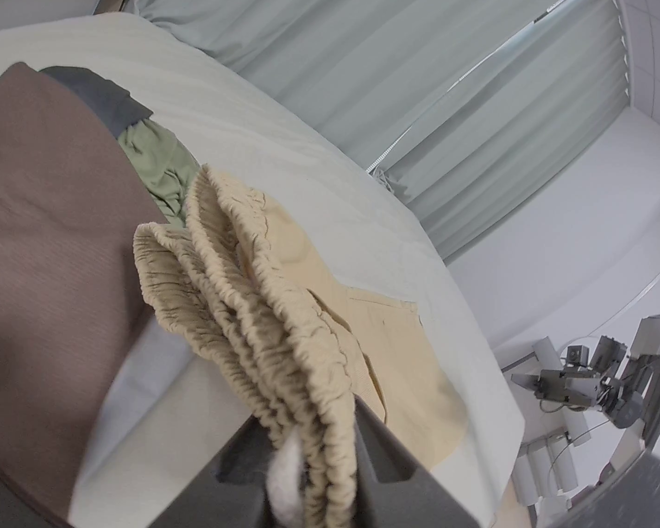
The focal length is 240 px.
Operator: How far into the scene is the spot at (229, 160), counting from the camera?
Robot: about 32.9 centimeters
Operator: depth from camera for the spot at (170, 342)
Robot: about 12.5 centimeters
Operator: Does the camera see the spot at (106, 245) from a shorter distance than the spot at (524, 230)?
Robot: yes
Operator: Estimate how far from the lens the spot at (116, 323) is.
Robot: about 9.4 centimeters
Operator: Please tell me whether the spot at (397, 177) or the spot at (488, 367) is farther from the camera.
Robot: the spot at (397, 177)
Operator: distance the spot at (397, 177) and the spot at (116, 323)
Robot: about 154.1 centimeters
